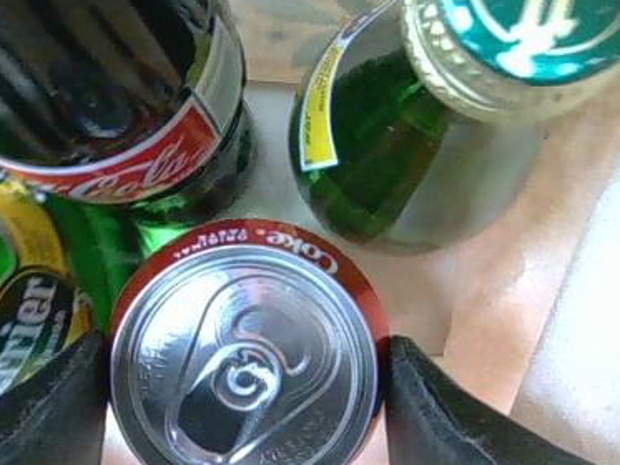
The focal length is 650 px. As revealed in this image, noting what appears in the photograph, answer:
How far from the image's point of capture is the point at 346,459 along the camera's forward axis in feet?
0.43

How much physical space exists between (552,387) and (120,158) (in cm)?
20.7

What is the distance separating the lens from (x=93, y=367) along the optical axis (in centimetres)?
12.3

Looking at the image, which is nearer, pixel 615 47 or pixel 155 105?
pixel 615 47

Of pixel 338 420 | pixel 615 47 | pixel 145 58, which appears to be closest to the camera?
pixel 615 47

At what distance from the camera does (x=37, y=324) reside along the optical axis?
5.73 inches

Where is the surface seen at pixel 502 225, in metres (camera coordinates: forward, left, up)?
(0.263, -0.077, 0.003)

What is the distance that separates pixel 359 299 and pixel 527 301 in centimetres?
15.0

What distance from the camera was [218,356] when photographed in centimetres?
12.9

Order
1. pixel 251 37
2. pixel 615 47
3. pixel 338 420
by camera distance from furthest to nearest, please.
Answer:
pixel 251 37
pixel 338 420
pixel 615 47

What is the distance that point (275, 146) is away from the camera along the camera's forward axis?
0.25 metres

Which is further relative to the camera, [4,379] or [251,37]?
[251,37]

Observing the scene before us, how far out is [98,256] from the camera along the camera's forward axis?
17.5cm

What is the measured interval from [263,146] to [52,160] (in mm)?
142

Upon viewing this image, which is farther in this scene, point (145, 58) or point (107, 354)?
point (107, 354)

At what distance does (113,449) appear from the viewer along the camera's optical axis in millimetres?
244

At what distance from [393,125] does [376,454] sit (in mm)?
155

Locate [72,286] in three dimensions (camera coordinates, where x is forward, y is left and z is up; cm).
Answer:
(16.0, 6.0, -1.4)

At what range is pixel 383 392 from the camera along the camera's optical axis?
0.445 ft

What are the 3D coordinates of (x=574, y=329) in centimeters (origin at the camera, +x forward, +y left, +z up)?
(26.2, -10.6, -3.9)

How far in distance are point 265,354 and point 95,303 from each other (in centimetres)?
6.4

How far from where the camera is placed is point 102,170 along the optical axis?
0.396ft
